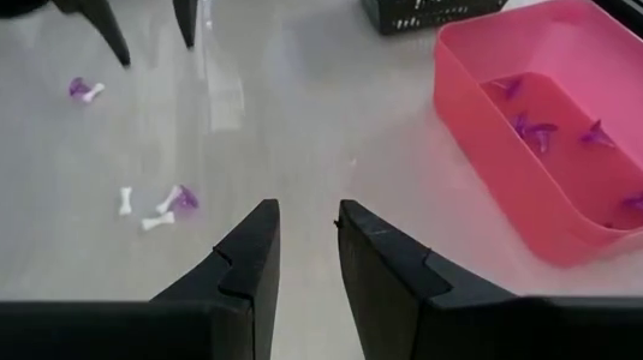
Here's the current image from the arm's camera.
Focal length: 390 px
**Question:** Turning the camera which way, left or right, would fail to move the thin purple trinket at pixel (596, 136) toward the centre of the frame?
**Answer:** left

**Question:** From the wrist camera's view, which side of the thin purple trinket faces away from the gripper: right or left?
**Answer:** right

